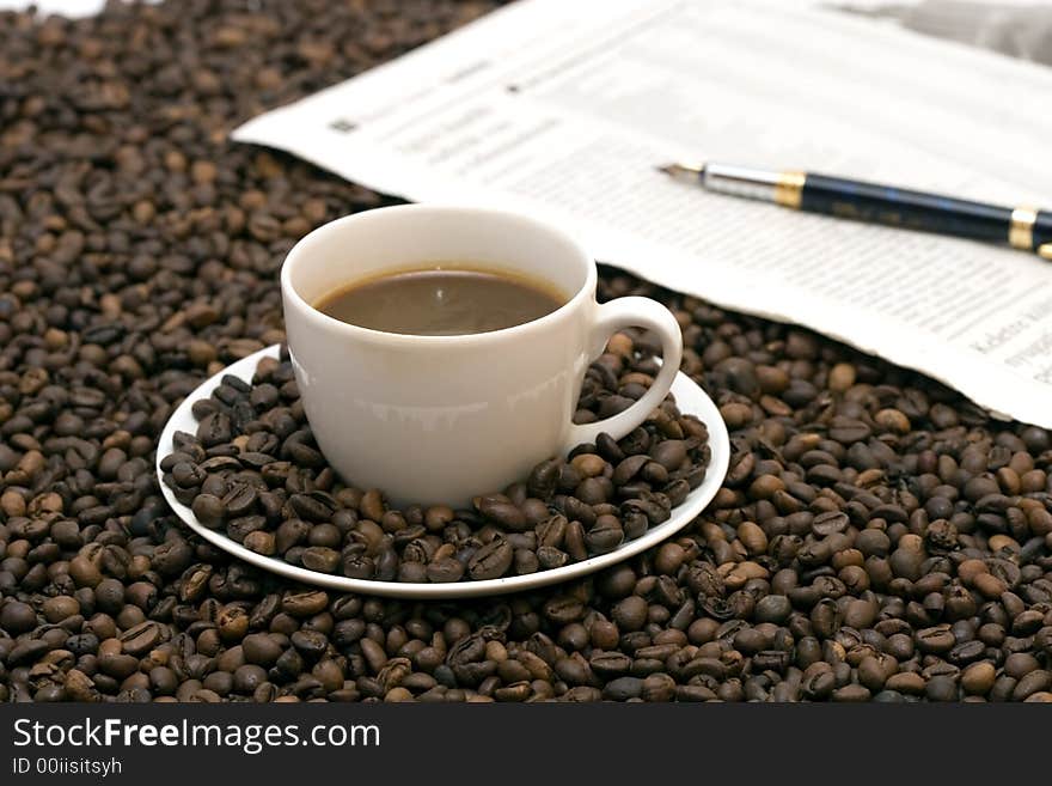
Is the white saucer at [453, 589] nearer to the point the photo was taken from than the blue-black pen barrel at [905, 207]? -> yes
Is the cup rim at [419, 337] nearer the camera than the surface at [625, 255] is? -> yes
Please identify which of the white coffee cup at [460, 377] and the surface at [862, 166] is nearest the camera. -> Closer: the white coffee cup at [460, 377]
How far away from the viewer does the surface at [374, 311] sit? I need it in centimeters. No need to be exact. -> Estimated at 58 centimeters.
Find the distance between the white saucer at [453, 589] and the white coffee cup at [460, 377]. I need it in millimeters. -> Best guess: 52 millimeters.
